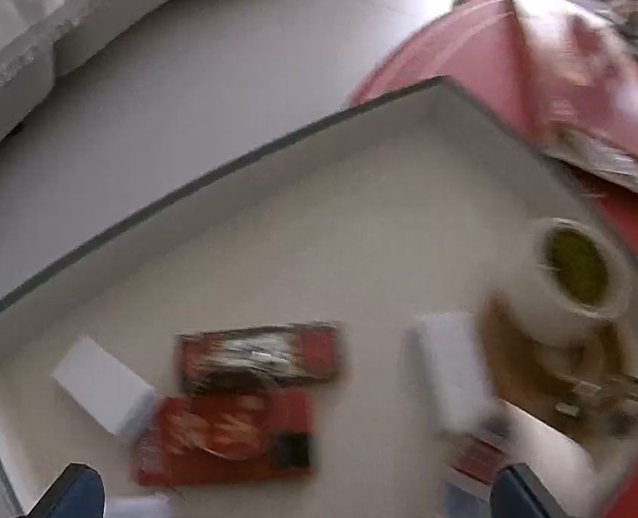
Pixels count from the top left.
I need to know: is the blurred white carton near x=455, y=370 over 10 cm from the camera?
yes

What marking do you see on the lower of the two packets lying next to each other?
It has pale, blurry characters or lettering on a red background, with a dark patch at its right end.

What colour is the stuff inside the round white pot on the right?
It is a dark mossy green.

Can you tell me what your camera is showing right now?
I see a shallow pale tray with a dark rim holding two red packets, some white box-shaped items and a white pot with green contents, with a red round object outside the tray at the top right.

